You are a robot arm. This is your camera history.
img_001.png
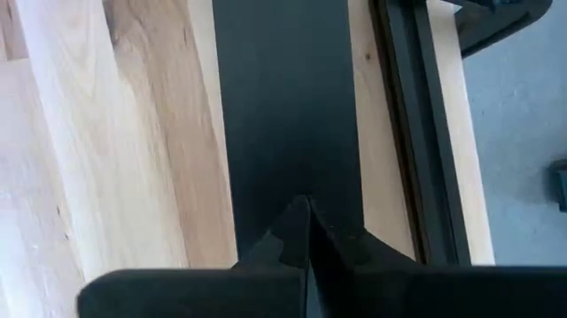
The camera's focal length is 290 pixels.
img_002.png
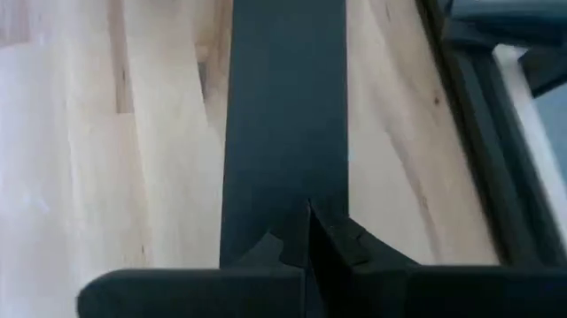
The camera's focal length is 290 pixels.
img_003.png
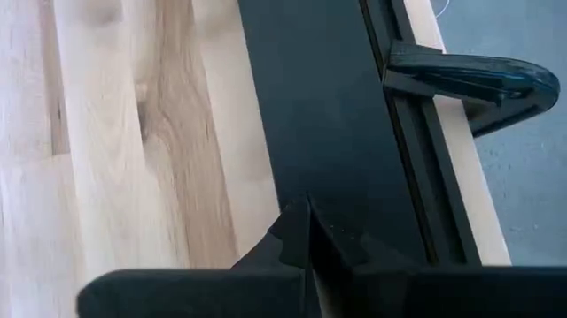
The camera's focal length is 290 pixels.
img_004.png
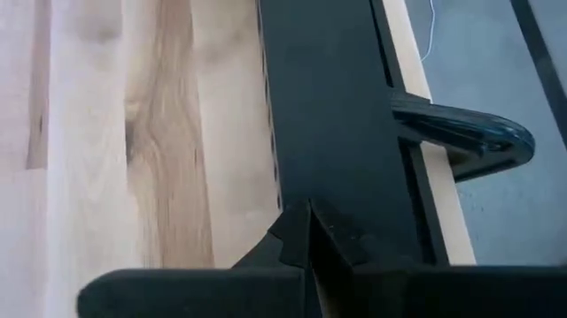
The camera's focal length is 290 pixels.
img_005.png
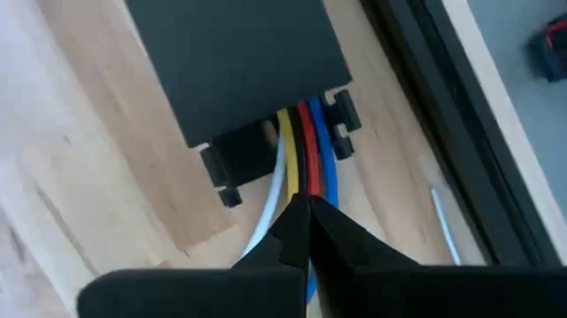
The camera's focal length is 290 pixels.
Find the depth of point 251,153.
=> about 0.124m
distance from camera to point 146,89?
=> about 0.128m
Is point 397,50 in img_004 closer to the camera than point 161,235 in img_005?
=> no
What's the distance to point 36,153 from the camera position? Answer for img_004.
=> about 0.161m
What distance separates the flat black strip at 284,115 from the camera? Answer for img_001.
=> about 0.118m
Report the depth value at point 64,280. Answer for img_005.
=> about 0.129m
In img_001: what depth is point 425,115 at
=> about 0.142m
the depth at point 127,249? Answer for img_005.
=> about 0.130m
